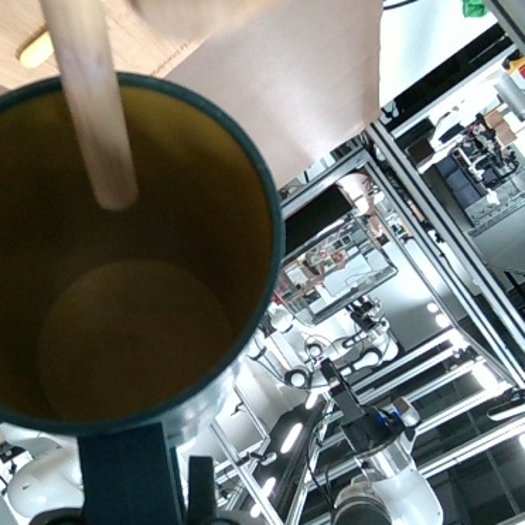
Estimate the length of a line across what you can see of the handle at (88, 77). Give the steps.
True size ≈ 1.1 cm
Edges: (62, 85), (114, 71)
Apparent size = √((114 − 62)² + (85 − 71)²) = 54 px
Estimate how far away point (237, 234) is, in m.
0.149
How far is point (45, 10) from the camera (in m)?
0.097
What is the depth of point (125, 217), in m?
0.174
